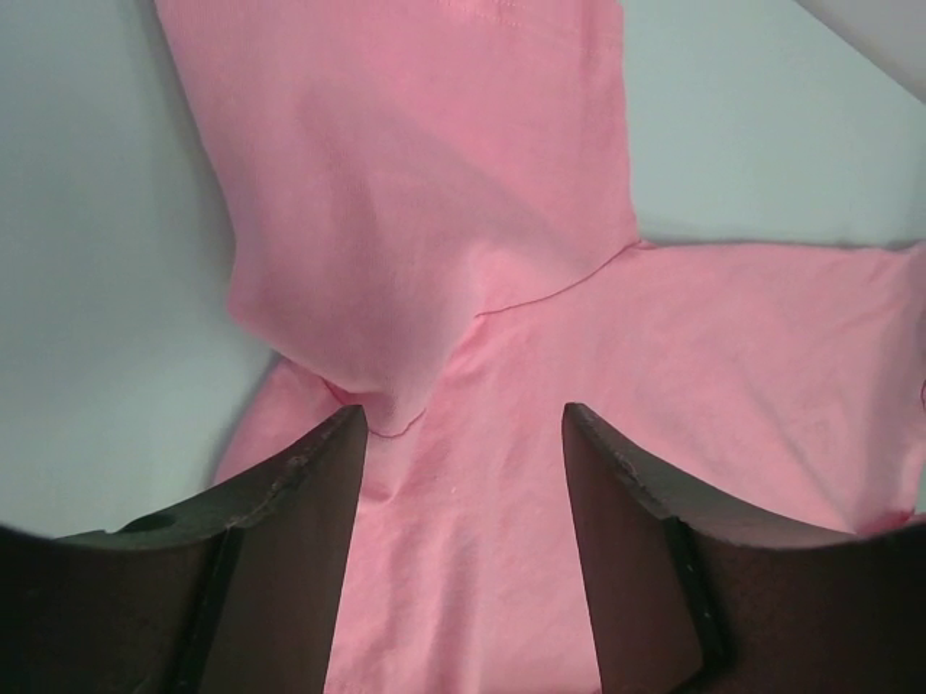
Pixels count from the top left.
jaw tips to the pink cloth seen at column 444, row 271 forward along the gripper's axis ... 6 cm
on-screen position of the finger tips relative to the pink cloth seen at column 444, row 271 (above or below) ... below
